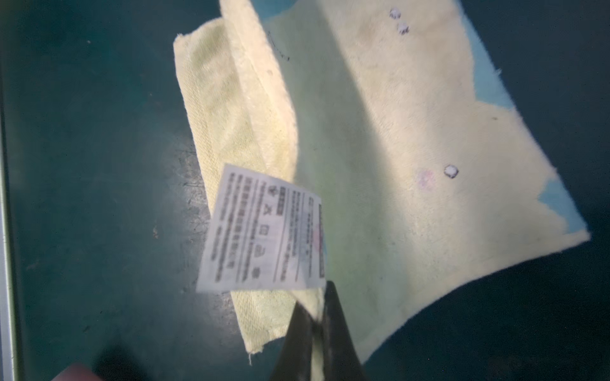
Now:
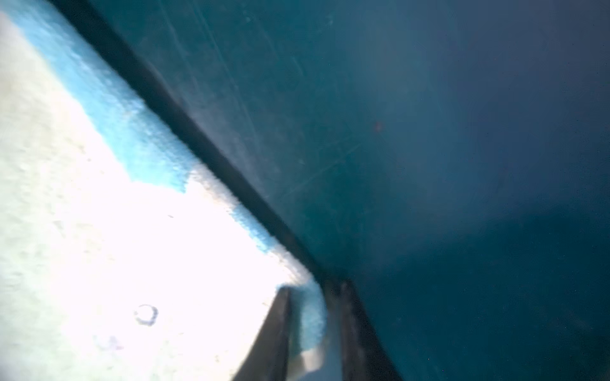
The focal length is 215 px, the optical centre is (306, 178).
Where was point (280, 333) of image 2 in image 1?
on the gripper
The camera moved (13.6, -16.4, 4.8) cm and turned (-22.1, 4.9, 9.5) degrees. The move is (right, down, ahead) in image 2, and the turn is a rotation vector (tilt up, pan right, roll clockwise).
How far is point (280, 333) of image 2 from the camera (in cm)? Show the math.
Match in image 1: it moves with the camera, so can't triangulate
Depth by eye ≈ 6.9 cm
